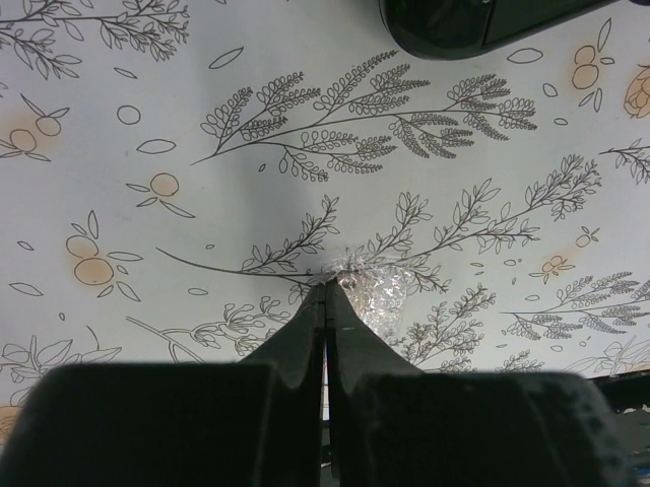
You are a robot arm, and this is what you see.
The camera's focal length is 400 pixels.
(1) Is the distance from the camera to the point at (94, 316) smaller than the distance from the camera to the point at (397, 456)? Write 1 for yes and 0 for no.
Solution: 0
(2) The point at (231, 310) and the point at (474, 352): which of them is farther from the lens? Tell me briefly.
Solution: Farther: the point at (474, 352)
(3) In this picture, how far from the camera is the point at (126, 284) in metres? Tell me briefly.
Solution: 0.141 m from the camera.
(4) Identify the one closer to the camera: the point at (146, 300) or the point at (41, 114). Tell me briefly.
Solution: That would be the point at (41, 114).
